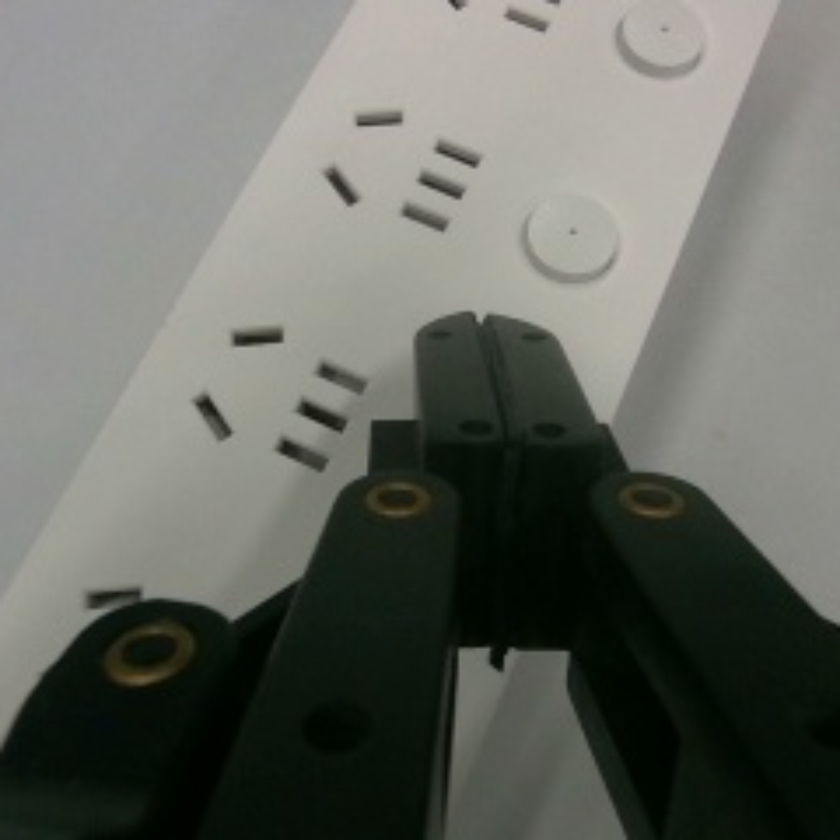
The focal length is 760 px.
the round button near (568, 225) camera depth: 12.0 cm
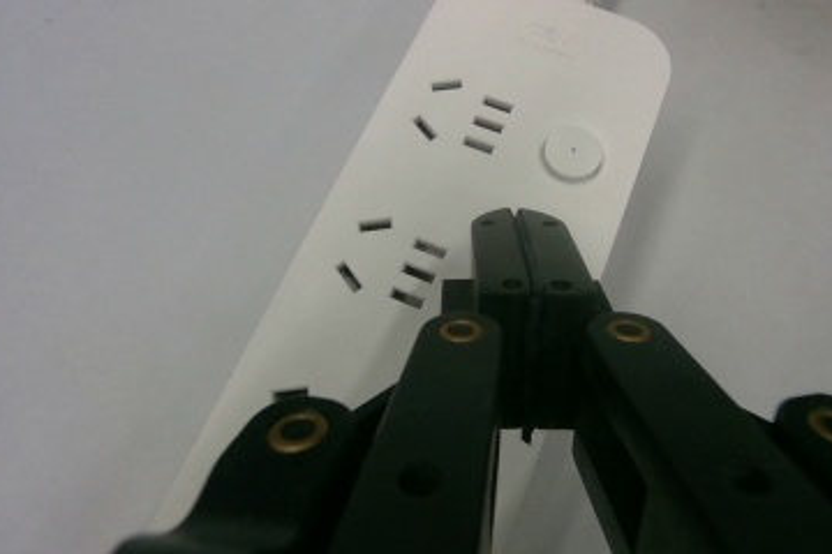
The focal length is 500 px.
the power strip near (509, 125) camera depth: 12.8 cm
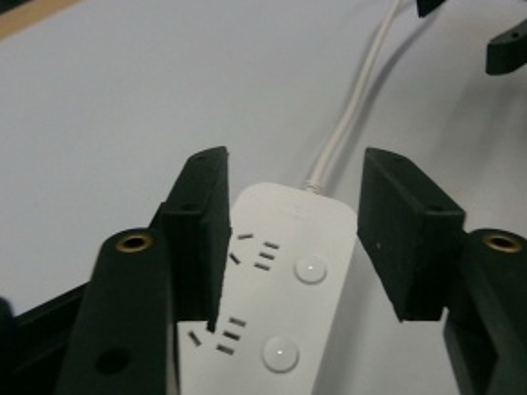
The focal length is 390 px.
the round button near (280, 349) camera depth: 16.5 cm
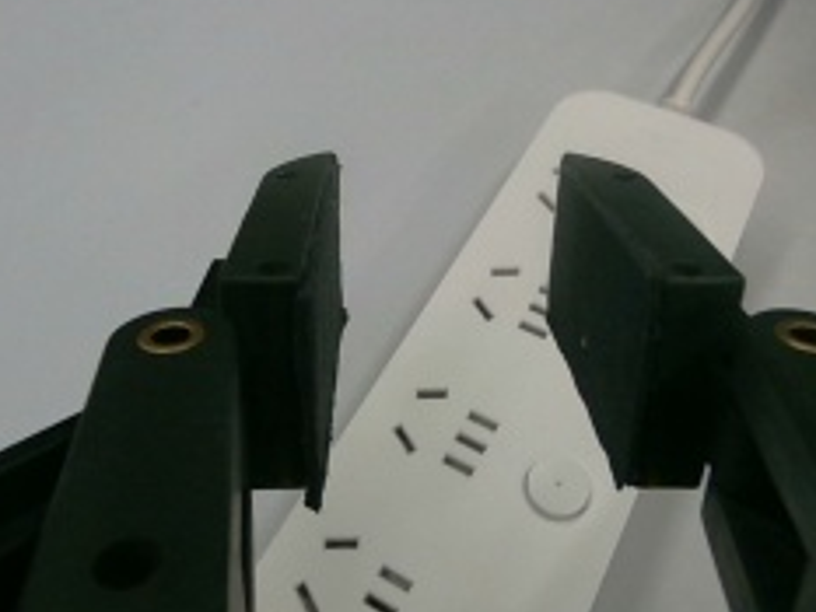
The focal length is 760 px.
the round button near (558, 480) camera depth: 17.7 cm
